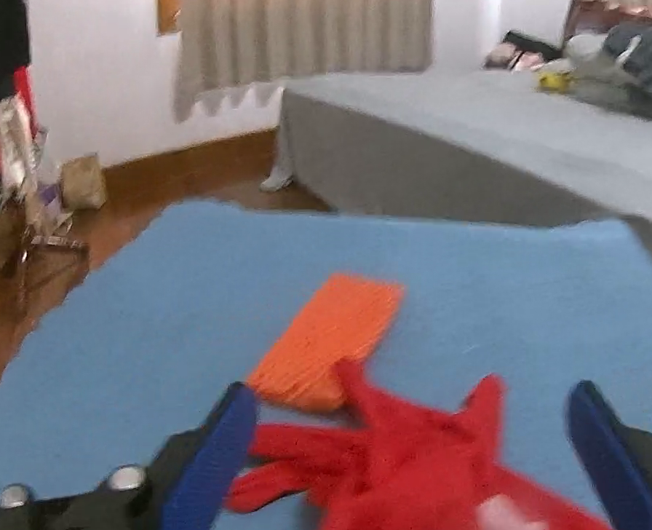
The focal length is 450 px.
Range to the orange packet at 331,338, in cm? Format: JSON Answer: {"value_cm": 30}
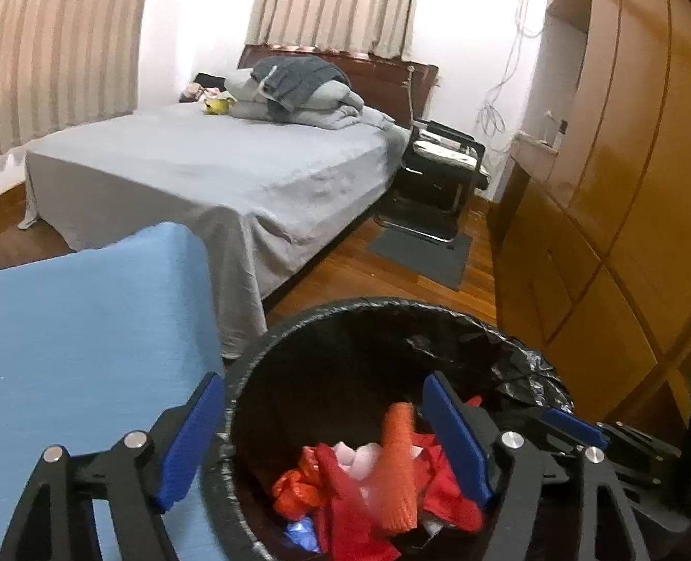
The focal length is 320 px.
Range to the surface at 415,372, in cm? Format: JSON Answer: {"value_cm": 35}
